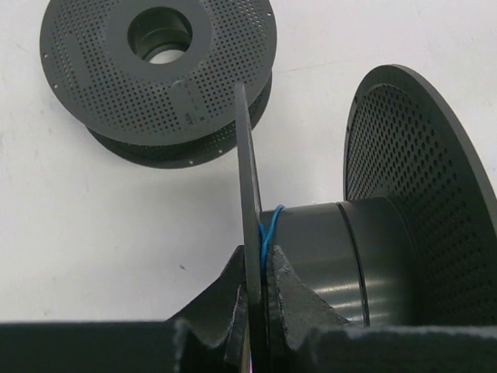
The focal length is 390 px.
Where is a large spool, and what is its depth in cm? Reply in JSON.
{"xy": [151, 106], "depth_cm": 31.5}
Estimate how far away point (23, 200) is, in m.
0.363
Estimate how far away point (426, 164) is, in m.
0.155
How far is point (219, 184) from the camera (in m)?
0.372
